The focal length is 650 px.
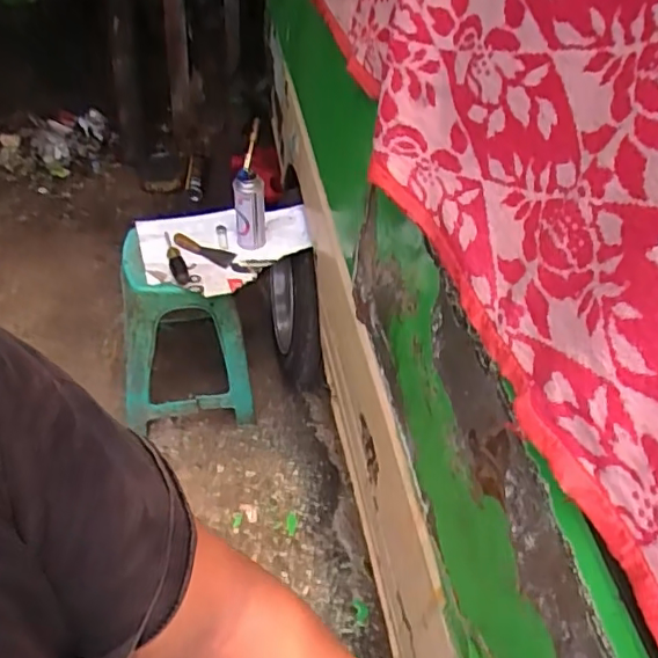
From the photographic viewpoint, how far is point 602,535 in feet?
1.661

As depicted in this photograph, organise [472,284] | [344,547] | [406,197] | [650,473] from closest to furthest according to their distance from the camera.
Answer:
[650,473] → [472,284] → [406,197] → [344,547]

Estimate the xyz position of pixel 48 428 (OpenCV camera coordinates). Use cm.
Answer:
(-11.3, 4.0, 26.2)

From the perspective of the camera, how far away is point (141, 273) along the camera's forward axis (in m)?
1.356

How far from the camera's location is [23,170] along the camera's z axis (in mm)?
2277

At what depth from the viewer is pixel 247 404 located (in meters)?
1.605

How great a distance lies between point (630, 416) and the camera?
48.2cm

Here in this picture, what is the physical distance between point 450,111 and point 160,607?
628mm

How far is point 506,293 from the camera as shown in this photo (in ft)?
2.118

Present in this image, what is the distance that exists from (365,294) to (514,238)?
41.6 centimetres

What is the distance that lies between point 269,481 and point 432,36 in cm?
110.9

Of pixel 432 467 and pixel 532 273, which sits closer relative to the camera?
pixel 532 273

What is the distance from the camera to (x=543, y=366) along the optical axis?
0.571 meters

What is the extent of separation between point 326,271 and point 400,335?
47.4 cm

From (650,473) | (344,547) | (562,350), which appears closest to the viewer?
(650,473)

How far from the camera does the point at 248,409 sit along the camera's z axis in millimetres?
1606

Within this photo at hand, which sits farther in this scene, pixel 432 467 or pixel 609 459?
pixel 432 467

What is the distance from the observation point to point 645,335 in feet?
1.554

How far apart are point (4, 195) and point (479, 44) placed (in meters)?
1.933

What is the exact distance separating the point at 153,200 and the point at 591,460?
6.559ft

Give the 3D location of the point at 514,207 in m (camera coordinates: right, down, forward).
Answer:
(0.191, -0.125, 0.672)

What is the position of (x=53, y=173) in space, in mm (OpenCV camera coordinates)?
(-962, -545, 2280)

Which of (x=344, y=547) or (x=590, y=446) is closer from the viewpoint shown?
(x=590, y=446)
